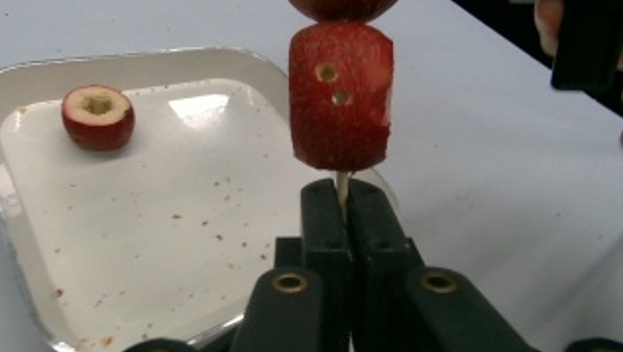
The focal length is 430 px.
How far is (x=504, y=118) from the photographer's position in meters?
0.335

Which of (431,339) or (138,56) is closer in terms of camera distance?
(431,339)

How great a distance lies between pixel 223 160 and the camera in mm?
205

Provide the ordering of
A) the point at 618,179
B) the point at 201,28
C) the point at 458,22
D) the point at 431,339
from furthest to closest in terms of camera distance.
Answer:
the point at 458,22
the point at 618,179
the point at 201,28
the point at 431,339

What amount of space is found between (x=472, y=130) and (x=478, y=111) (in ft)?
0.105

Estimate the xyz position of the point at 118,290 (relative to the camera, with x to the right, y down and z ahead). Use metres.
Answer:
(-0.068, 0.040, 0.146)

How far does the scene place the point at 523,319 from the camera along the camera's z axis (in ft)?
0.650

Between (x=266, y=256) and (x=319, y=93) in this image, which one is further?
(x=266, y=256)

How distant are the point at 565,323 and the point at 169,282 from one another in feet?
0.600

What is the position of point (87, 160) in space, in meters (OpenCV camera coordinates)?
(-0.097, -0.007, 0.180)

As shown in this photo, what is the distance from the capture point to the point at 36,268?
13.9cm

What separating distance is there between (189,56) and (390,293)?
0.667 feet

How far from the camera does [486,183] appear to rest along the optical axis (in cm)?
26.6

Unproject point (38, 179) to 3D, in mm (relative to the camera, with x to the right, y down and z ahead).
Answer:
(-110, 2, 166)

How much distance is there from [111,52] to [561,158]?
0.313 m

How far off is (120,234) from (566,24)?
0.172m

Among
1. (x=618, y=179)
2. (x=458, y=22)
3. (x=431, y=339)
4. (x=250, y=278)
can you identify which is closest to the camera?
(x=431, y=339)

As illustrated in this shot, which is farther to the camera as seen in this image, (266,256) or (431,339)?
(266,256)

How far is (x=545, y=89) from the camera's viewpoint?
40.2 cm

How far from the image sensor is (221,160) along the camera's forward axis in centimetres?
20.5

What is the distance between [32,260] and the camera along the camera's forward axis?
0.140 metres

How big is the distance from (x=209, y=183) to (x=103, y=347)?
8.2cm

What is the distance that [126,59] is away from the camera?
214mm
